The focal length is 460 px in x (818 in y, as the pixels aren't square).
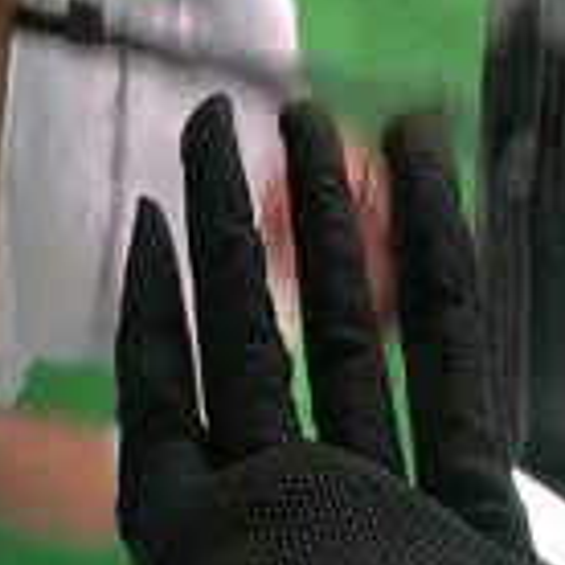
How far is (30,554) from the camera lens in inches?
46.54

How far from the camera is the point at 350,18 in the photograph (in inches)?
55.90

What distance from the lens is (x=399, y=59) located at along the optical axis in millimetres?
1442

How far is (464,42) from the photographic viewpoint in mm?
1483

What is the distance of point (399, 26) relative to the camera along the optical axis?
1.44 m

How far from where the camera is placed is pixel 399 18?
4.740 ft

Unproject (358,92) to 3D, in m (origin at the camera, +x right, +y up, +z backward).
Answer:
(0.083, 0.118, -0.498)

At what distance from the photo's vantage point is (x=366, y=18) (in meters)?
1.43

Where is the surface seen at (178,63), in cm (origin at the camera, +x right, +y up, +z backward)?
(-10.5, 12.6, -47.3)

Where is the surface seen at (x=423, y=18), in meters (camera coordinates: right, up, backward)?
(0.462, 0.486, -1.459)

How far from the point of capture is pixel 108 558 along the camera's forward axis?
3.979 ft

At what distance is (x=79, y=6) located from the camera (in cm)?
44.9
